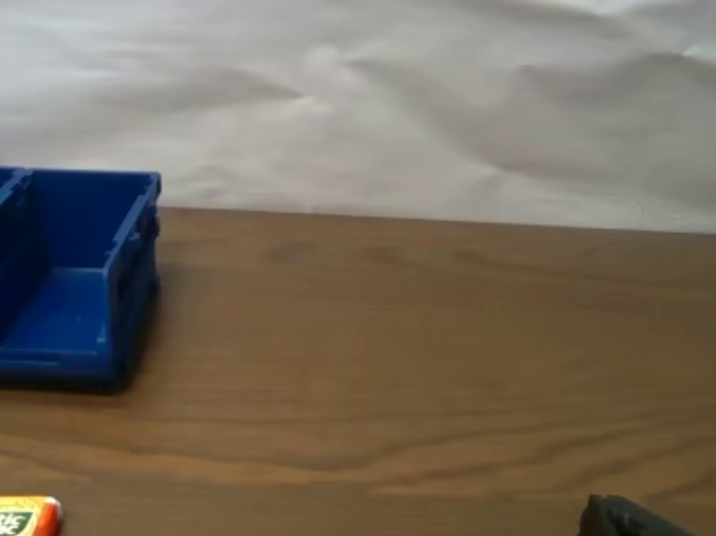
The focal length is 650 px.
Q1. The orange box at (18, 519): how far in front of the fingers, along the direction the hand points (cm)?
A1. 12.7 centimeters.

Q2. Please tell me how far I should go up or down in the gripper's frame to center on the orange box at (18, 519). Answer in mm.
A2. Down: 144 millimeters.

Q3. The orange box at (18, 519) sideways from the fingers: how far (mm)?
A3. Left: 119 millimeters.

